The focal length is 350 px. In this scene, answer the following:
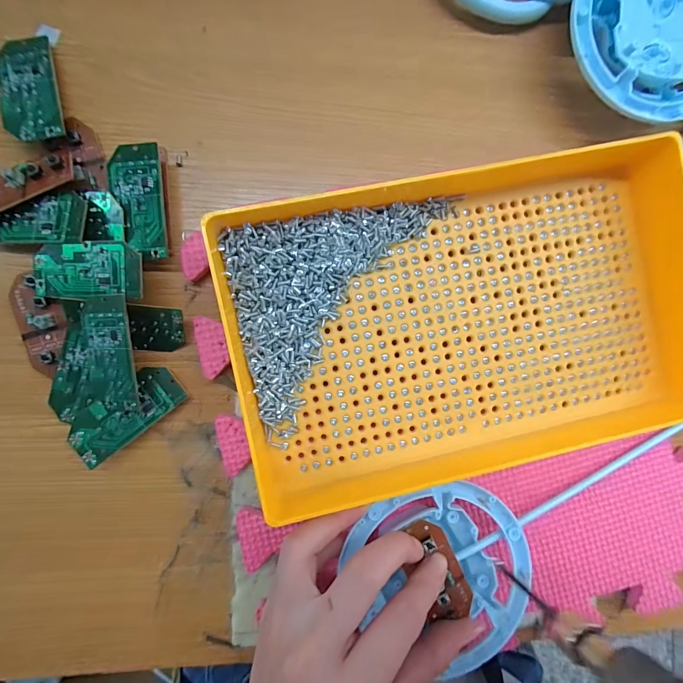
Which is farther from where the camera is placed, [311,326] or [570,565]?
[570,565]

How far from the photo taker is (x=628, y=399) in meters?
0.209

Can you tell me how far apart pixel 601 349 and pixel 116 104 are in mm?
314

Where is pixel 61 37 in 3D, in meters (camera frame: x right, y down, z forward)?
(-0.156, -0.169, 0.195)

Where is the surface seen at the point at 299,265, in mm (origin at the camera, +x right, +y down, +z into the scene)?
(-21, -39, 179)

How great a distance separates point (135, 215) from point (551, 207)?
23.3cm

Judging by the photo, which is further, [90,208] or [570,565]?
[570,565]

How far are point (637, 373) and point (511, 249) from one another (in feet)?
0.353

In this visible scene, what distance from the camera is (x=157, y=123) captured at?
0.666ft

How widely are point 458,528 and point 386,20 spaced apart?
0.305 metres

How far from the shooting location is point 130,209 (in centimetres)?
18.8

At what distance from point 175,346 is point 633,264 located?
0.897 feet

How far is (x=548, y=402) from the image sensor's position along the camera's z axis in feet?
0.666

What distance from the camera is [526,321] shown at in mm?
201

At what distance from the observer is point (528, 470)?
21.4cm

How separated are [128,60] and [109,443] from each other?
0.217 metres

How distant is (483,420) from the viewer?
200 millimetres

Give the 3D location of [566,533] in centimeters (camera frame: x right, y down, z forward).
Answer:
(13.9, 11.8, 21.5)

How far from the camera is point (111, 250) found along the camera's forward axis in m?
0.180

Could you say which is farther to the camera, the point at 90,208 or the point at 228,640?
the point at 228,640

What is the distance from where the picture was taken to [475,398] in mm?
198
